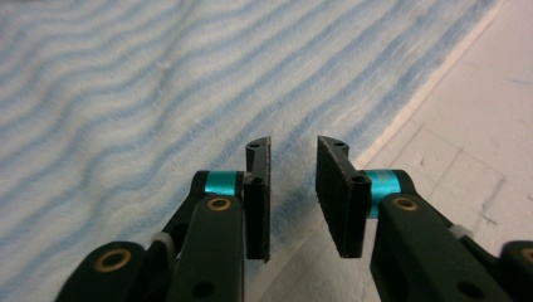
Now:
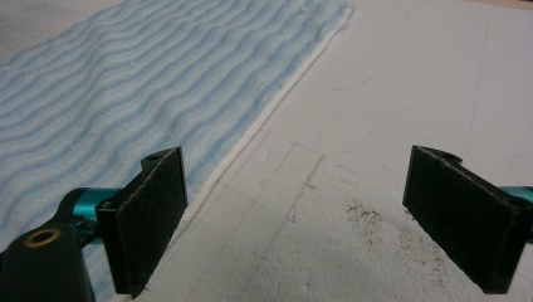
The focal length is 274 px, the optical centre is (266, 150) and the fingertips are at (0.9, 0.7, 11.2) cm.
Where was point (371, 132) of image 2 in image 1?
out of view
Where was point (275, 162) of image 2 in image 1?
[435, 173]
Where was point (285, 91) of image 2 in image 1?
[444, 71]
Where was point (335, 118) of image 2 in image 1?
[517, 125]
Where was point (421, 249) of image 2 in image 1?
out of view
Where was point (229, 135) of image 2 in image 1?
[371, 120]
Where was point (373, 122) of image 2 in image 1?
out of view
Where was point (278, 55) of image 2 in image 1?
[429, 18]
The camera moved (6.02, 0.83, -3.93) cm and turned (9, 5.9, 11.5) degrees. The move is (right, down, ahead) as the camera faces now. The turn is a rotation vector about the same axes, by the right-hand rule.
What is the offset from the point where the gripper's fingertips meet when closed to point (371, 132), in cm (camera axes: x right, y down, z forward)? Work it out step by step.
Same point in image 1: out of view, so can't triangulate
Estimated depth ≈ 17.7 cm
Right of the camera = (x - centre x) · depth / focal length = (371 - 266) · 17.7 / 274 = 6.8 cm
Down from the camera = (y - centre y) · depth / focal length = (132 - 150) · 17.7 / 274 = -1.2 cm
From the fingertips = (right, down, depth) - fingertips = (6.8, -1.2, 17.7) - (0.9, 0.7, 11.2) = (5.9, -1.9, 6.5) cm
Between the fingers? no
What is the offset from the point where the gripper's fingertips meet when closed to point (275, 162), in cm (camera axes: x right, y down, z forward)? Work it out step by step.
Same point in image 1: (435, 173)
Lens distortion: small
Corrected for the turn = (435, 173) rotated by (-9, -5.9, -11.5) degrees = (406, 184)
Disparity in x = 406 - 275 = 131 px
Pixels from centre = 406 - 266 = 140 px
Depth = (focal length · move right - pixels from centre · move ahead) / disparity = (274 · 6.02 - 140 · (-3.93)) / 131 = (1649.48 - (-550.2)) / 131 = 2199.68 / 131 = 16.8 cm
Right of the camera = (x - centre x) · depth / focal length = (275 - 266) · 16.8 / 274 = 0.6 cm
Down from the camera = (y - centre y) · depth / focal length = (162 - 150) · 16.8 / 274 = 0.7 cm
From the fingertips = (right, down, depth) - fingertips = (0.6, 0.7, 16.8) - (0.9, 0.7, 11.2) = (-0.3, 0.0, 5.6) cm
Between the fingers? no
